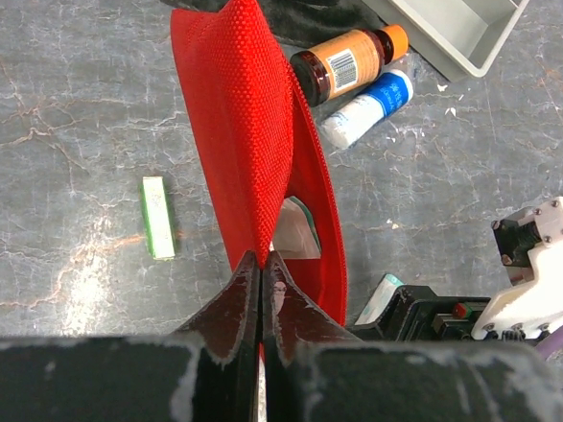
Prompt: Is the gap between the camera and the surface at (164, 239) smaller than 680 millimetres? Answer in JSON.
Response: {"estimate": true}

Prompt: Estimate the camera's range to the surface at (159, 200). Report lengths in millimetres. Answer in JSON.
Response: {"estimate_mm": 288}

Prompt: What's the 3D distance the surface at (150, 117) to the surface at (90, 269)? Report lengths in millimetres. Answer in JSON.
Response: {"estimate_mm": 126}

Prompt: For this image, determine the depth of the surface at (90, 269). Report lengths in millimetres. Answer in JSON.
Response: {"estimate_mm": 304}

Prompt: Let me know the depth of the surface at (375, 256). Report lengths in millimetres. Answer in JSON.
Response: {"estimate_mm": 369}

